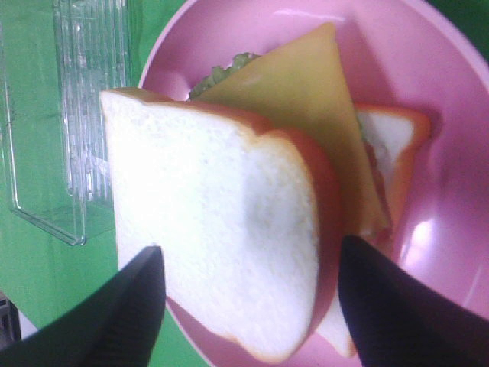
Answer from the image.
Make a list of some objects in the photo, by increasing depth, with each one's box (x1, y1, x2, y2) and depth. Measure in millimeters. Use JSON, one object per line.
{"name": "pink plate", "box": [140, 0, 489, 367], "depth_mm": 148}
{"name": "yellow cheese slice", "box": [197, 24, 389, 241], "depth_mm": 160}
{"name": "green lettuce", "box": [189, 52, 260, 100], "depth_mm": 199}
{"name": "clear plastic container", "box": [0, 0, 130, 245], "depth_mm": 363}

